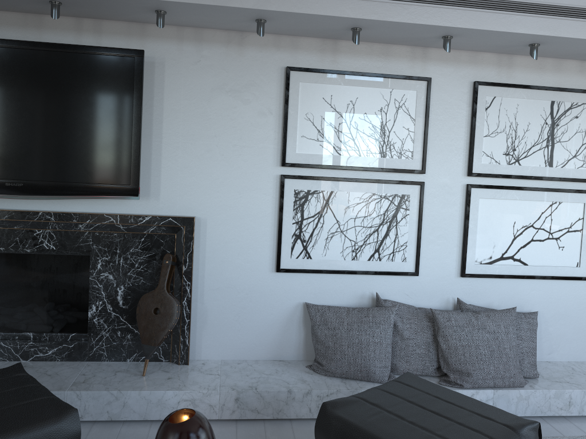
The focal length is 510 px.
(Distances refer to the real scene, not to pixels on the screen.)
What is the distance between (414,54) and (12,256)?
7.68ft

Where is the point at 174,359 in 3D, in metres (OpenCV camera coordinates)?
(-0.61, 0.83, 2.62)

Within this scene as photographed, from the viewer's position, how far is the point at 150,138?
2600 mm

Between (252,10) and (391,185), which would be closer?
(252,10)

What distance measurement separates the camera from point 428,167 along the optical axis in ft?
9.16

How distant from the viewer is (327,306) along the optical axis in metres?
2.70

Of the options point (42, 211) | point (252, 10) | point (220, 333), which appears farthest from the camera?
point (220, 333)

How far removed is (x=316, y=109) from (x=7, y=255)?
1.75 m

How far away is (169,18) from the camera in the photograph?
246 centimetres

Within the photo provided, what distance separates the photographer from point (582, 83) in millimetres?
2875

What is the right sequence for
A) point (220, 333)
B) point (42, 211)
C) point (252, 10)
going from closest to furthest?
point (252, 10)
point (42, 211)
point (220, 333)

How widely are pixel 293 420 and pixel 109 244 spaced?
49.5 inches

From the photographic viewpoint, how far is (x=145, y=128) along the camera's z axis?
260cm

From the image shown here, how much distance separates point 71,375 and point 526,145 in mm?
2656

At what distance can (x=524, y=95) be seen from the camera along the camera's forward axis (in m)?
2.82

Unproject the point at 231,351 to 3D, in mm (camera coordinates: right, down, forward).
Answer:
(-329, 818, 2715)

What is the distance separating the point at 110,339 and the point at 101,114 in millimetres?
1141

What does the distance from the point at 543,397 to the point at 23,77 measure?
2.97m

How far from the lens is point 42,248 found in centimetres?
254

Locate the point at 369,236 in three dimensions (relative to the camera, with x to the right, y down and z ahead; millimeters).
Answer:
(416, 202, 2759)

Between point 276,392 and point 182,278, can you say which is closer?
point 276,392

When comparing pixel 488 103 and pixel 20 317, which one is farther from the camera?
pixel 488 103

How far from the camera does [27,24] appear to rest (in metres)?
2.50
